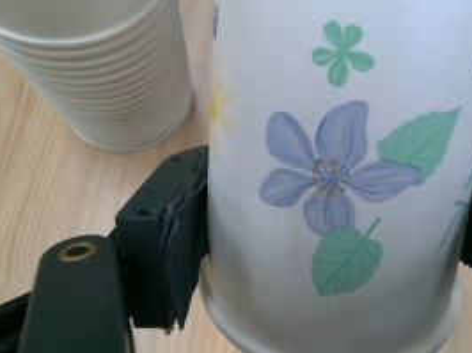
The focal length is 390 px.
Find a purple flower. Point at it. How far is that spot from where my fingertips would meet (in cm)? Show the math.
Where the fingertips would meet: pixel (323, 194), depth ≈ 11.4 cm
Purple flower: pixel (325, 171), depth ≈ 6.1 cm
Ahead = object depth - fingertip depth = 6.1 - 11.4 = -5.3 cm
Right of the fingertips ≈ -0.4 cm
Down from the fingertips ≈ -0.7 cm
Total distance = √(ahead² + right² + down²) = √((-5.3)² + (-0.4)² + (-0.7)²) = 5.4 cm
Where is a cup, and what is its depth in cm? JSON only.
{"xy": [357, 43], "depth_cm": 5.4}
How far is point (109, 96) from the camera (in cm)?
15.9
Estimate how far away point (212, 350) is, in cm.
18.6
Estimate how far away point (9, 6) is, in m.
0.113
